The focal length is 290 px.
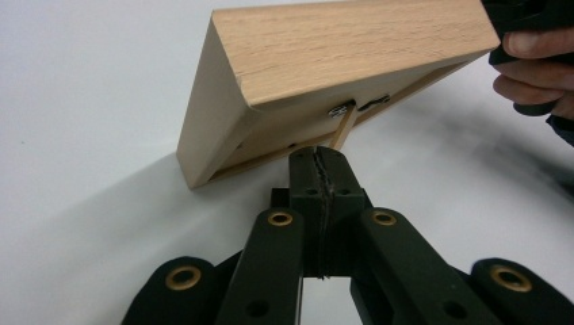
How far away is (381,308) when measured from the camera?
0.214 feet

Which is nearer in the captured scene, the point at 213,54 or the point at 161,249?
the point at 213,54

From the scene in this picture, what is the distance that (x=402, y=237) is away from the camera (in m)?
0.067

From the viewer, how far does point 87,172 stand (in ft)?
0.547

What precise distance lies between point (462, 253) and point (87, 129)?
254 mm

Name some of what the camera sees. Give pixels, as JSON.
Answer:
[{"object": "thin wooden back stand", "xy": [343, 127]}]

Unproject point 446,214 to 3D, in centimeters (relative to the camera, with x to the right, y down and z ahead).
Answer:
(11.3, 3.7, 20.8)

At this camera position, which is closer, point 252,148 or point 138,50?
point 252,148

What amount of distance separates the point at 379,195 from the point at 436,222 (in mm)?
43

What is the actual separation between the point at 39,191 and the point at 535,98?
309 millimetres

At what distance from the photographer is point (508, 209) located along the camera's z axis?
0.737 ft

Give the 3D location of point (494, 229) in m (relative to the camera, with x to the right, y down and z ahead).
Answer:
(0.149, 0.048, 0.210)

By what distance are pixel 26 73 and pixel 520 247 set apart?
0.362m

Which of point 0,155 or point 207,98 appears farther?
point 0,155

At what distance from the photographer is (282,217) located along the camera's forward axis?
0.074 meters

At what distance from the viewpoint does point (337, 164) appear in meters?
0.098

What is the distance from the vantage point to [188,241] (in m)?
0.157

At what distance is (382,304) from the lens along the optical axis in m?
0.065
